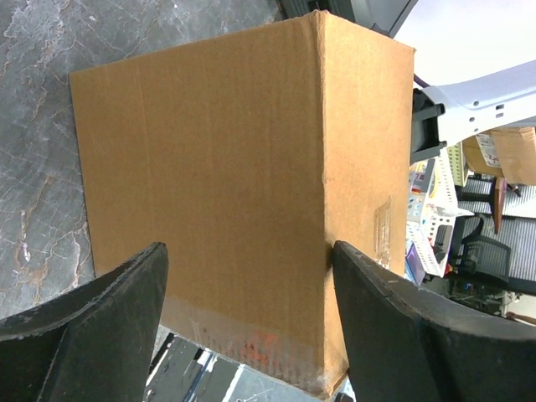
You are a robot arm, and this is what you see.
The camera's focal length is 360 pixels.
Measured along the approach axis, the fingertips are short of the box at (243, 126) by 1.7 inches.
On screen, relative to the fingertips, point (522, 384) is lower.
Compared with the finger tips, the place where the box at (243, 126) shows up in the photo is higher.
